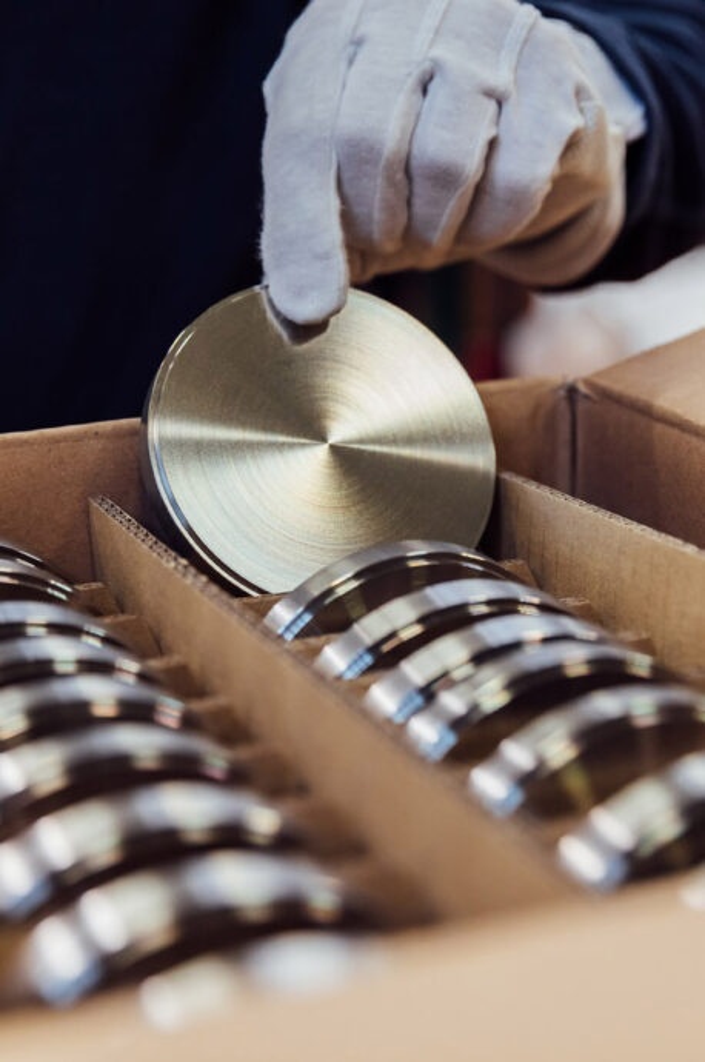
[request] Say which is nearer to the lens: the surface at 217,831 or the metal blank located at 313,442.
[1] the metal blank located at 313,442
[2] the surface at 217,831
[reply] [2] the surface at 217,831
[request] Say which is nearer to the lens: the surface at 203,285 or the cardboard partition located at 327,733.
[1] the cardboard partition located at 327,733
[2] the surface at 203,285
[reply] [1] the cardboard partition located at 327,733
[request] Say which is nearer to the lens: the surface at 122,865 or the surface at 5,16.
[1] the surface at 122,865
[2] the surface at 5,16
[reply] [1] the surface at 122,865
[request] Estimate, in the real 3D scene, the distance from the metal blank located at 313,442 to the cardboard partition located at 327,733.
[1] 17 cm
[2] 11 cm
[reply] [1] 17 cm
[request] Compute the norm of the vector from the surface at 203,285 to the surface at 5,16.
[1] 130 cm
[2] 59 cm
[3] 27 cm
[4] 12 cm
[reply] [4] 12 cm
